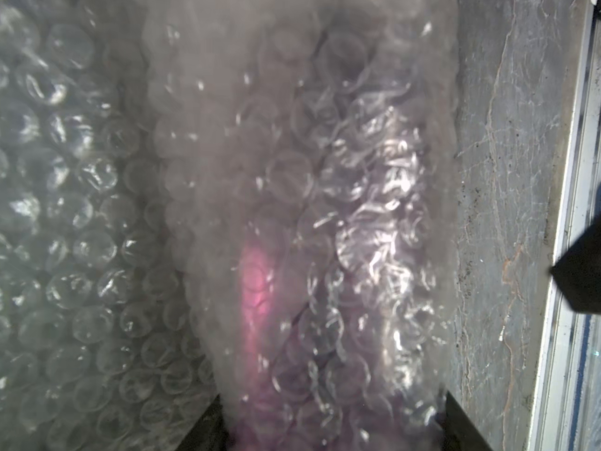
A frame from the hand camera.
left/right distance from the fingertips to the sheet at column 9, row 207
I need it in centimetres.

Should be 7.6cm left.

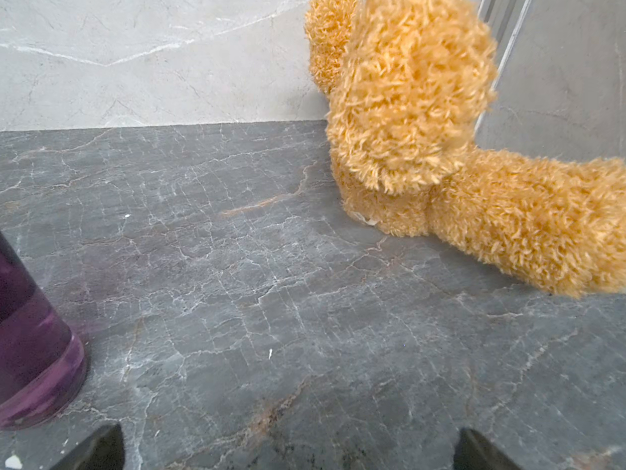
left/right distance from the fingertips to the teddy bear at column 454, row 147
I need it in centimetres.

Should be 6.4cm right.

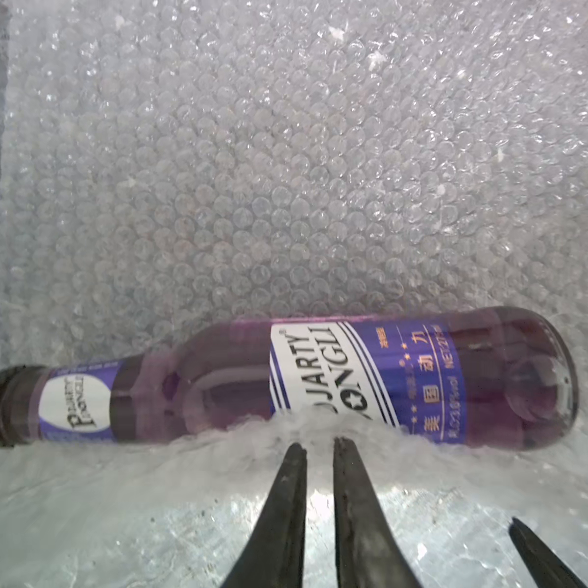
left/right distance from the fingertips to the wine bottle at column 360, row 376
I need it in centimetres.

Should be 1.2cm right.

